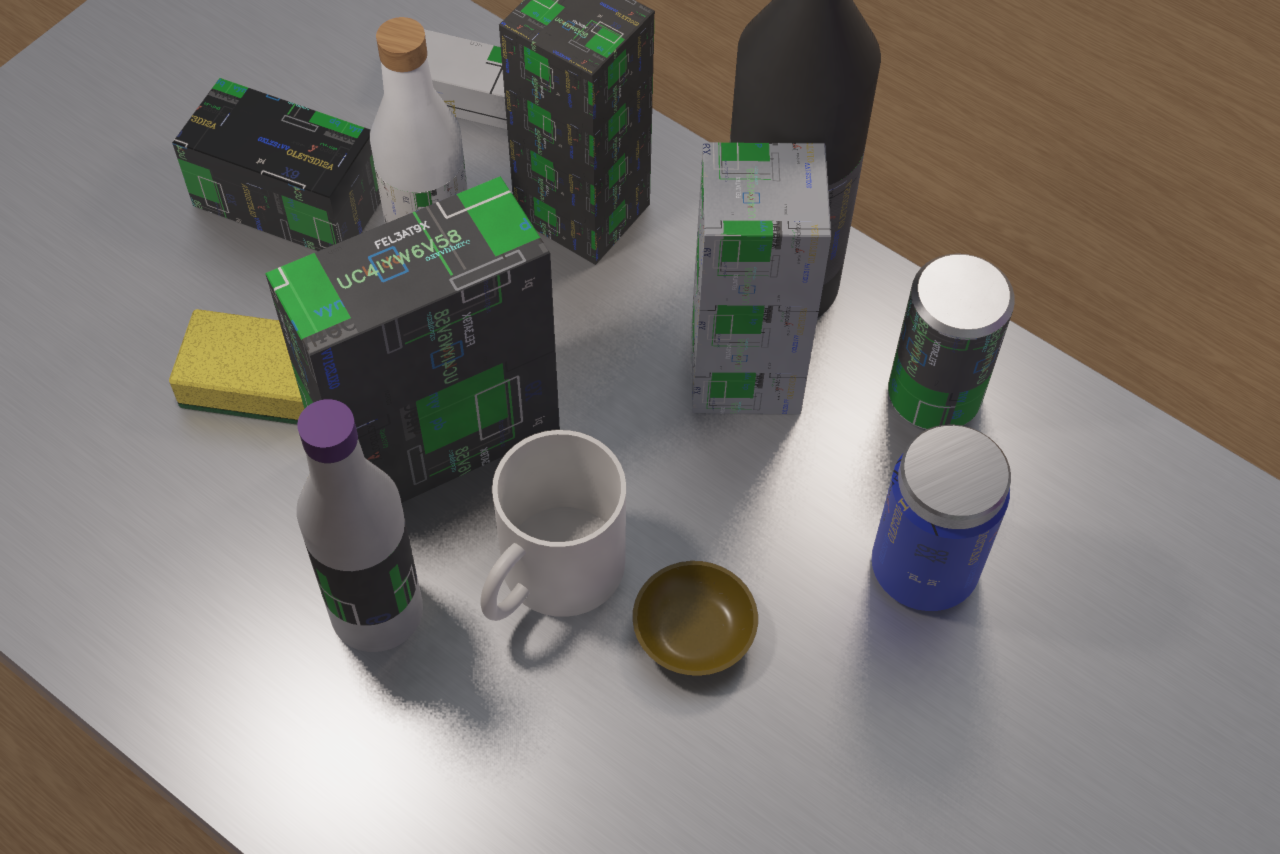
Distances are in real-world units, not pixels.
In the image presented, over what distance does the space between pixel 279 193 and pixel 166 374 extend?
0.149 meters

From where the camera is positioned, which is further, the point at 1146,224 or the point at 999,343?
the point at 1146,224

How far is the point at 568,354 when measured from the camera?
124.1cm

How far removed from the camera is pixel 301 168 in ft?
4.042

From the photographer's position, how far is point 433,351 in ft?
3.462

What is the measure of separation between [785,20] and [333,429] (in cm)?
36.0

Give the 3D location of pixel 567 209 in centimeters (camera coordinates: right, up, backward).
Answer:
(-5.1, 15.4, -124.8)

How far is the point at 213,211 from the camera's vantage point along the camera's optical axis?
4.263 feet

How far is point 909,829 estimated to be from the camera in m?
1.066

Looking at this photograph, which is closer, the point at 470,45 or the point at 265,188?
the point at 265,188

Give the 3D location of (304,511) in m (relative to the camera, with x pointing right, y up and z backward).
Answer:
(-0.191, -0.048, -1.001)

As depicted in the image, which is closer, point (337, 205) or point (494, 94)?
point (337, 205)

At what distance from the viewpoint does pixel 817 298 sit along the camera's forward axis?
3.607 ft

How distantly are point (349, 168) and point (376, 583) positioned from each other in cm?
33.6

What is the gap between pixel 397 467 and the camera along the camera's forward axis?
1.139 m

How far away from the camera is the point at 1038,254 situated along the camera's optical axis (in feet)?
7.987

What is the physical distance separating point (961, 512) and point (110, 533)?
55.4 cm

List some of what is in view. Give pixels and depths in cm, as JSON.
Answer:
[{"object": "bottle", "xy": [355, 534], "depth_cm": 99.7}, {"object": "sponge", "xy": [236, 368], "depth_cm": 119.1}]
